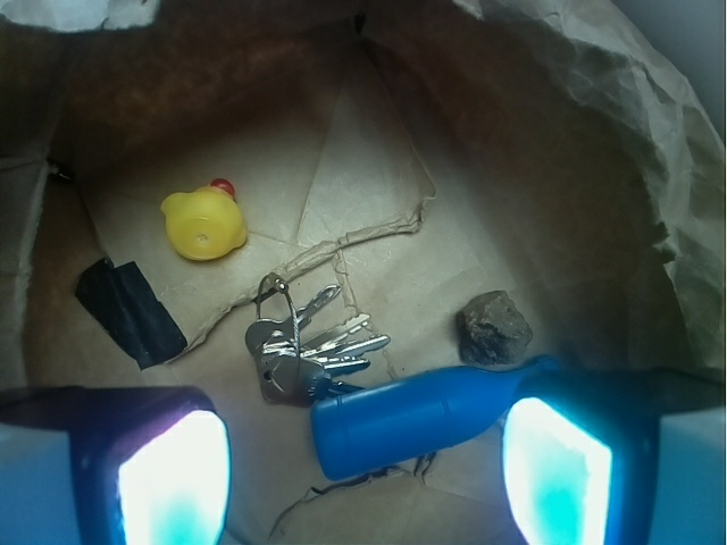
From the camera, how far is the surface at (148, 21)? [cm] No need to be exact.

roughly 7cm

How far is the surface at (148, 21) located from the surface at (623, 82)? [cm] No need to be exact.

roughly 11cm

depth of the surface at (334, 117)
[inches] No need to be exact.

roughly 7in

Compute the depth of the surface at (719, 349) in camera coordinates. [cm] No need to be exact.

roughly 8cm

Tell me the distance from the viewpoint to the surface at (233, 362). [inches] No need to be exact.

roughly 7in

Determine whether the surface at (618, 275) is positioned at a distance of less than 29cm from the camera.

yes

